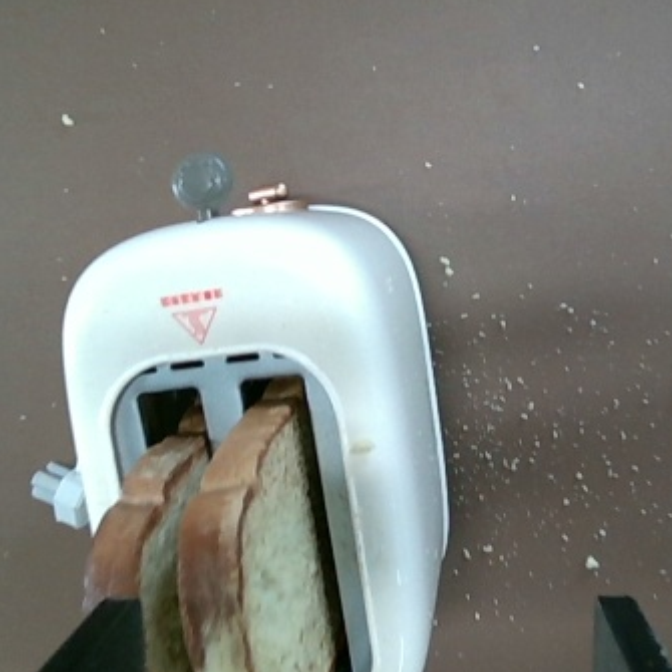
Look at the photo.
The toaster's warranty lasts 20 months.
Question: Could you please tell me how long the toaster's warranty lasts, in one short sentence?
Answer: The toaster's warranty lasts 20 months.

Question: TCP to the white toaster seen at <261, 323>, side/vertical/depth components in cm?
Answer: 4.9 to the left, 5.0 up, 12.9 forward

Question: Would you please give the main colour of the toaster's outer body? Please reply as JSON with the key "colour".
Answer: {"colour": "white"}

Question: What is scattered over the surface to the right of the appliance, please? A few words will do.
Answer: Small, pale crumbs

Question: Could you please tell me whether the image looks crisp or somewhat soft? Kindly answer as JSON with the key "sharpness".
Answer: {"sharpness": "somewhat soft"}

